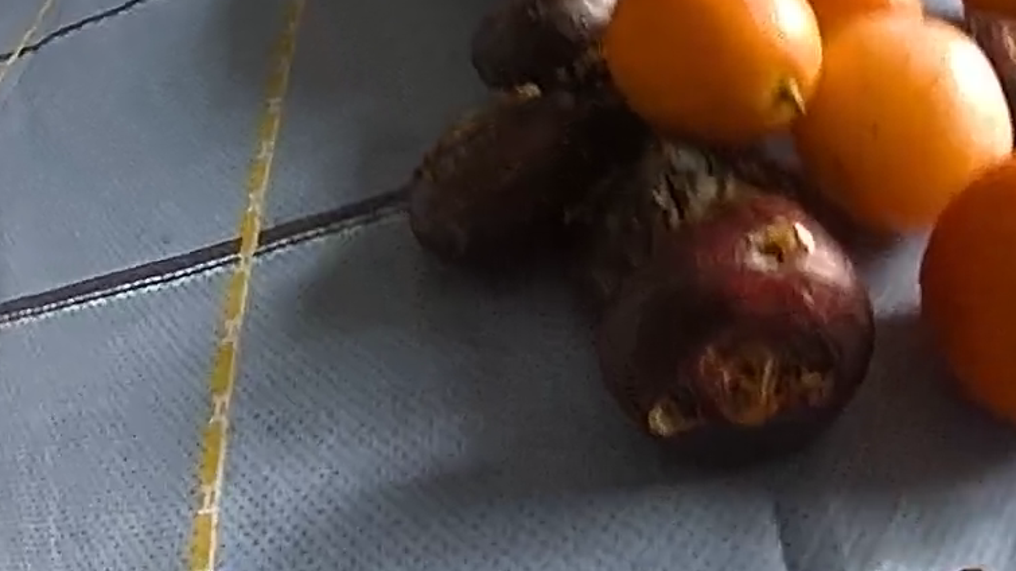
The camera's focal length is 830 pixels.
In a NumPy image array indexed as img[row, col] with row 0 at the top, is the row index of the larger orange at 715,46 smaller than that of the dark wrinkled fruit at 736,344? Yes
After spinning the image a full circle, would the larger orange at 715,46 lie left or right of centre? Right
When a scanner sweeps this picture from top to bottom, does it reach the dark wrinkled fruit at 736,344 later than the larger orange at 715,46? Yes
